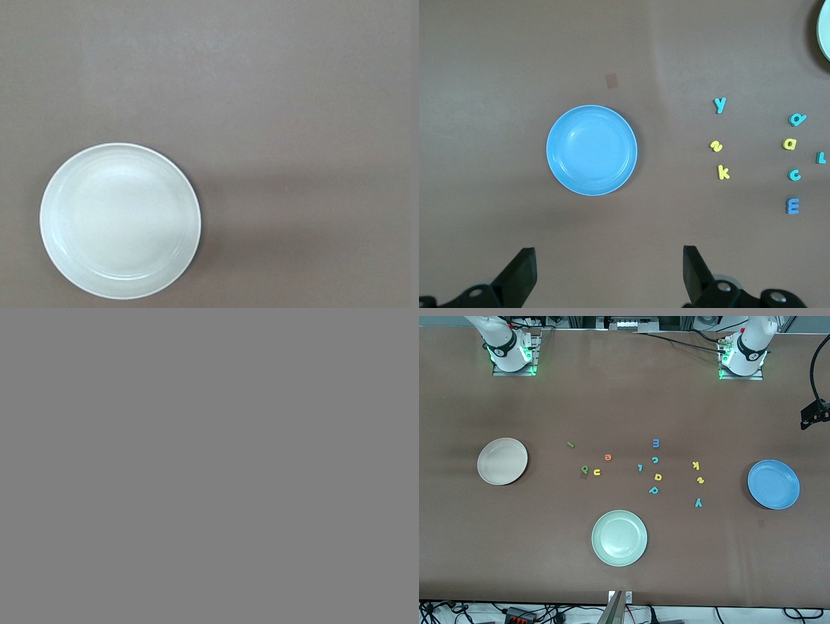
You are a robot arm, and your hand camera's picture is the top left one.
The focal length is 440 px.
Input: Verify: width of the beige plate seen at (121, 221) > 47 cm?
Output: no
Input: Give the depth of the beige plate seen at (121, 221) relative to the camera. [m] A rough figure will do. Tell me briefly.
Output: Looking through the camera, the beige plate seen at (121, 221) is about 0.56 m away.
